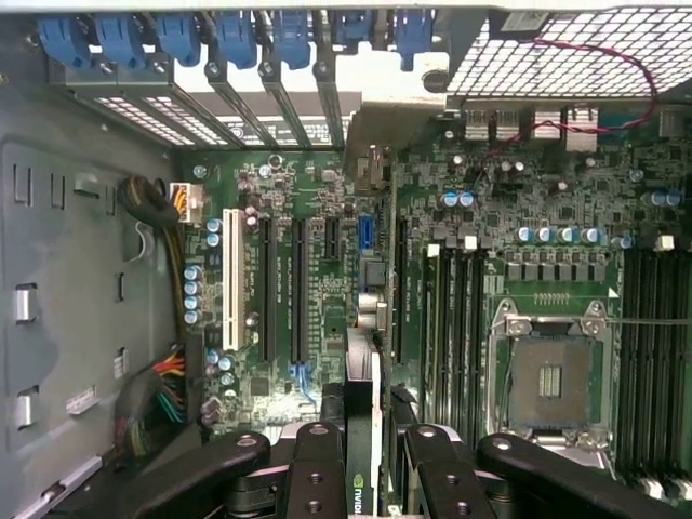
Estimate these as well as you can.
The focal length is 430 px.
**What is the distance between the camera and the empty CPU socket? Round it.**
26 centimetres from the camera.

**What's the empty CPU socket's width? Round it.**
Around 5 centimetres across.

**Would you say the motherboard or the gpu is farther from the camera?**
The motherboard is further.

